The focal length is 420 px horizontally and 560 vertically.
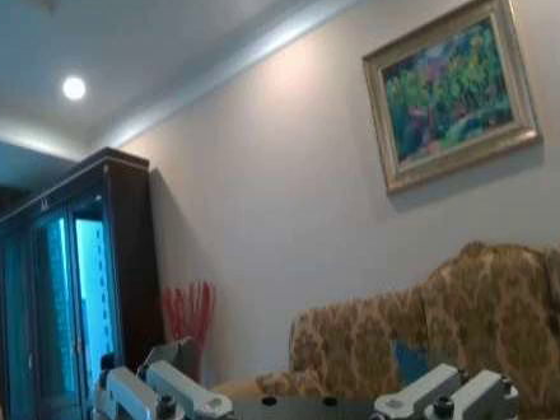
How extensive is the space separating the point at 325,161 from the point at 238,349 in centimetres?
111.6

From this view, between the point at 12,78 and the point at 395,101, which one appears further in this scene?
the point at 12,78

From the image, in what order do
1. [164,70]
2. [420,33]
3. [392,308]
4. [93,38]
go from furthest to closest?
[164,70], [93,38], [420,33], [392,308]

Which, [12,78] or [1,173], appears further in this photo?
[1,173]

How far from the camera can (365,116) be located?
2.557 metres

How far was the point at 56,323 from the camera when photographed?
3181 millimetres

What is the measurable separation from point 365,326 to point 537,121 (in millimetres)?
1158

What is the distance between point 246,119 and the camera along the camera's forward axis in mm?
2975

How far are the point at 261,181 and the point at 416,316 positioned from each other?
1.260 m

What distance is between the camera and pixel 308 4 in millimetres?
2797

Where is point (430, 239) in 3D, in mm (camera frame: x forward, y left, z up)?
(2310, -832, -123)

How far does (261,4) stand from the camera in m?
2.816

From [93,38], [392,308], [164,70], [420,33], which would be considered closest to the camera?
[392,308]

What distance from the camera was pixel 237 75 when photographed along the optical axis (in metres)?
3.051

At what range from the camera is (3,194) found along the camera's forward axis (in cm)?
391.0

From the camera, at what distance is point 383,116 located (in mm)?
2482

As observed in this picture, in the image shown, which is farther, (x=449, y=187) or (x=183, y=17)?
(x=183, y=17)

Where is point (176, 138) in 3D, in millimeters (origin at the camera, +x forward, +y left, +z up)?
(3271, 826, 429)

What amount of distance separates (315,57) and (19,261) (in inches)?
111.65

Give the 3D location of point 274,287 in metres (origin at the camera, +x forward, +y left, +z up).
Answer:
(2.736, 0.040, -0.380)

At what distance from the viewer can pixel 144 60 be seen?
3046 mm

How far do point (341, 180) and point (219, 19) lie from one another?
1198 millimetres

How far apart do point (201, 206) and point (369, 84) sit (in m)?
1.376
